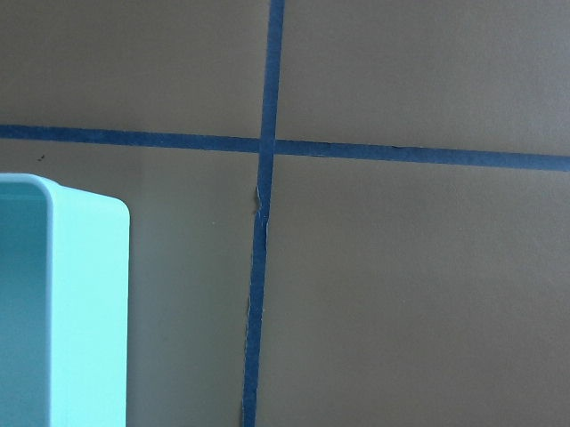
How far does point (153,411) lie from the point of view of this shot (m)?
It's about 0.290 metres away.

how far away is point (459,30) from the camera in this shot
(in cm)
Somewhere near 27.8 centimetres.

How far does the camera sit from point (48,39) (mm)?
It's roughly 290 millimetres from the lens.

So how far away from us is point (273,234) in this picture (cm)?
It's 28.5 centimetres away.

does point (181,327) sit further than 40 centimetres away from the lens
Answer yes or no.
No

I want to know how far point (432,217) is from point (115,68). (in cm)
Just about 24.3 centimetres.

